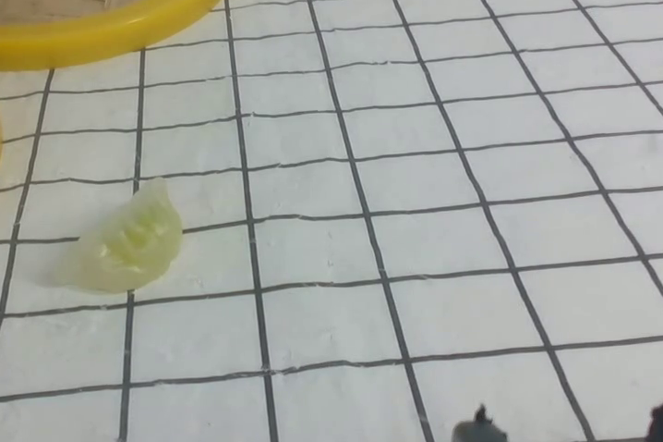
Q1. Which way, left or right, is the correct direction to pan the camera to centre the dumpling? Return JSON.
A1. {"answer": "left"}

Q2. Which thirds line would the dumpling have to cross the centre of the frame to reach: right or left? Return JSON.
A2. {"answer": "right"}

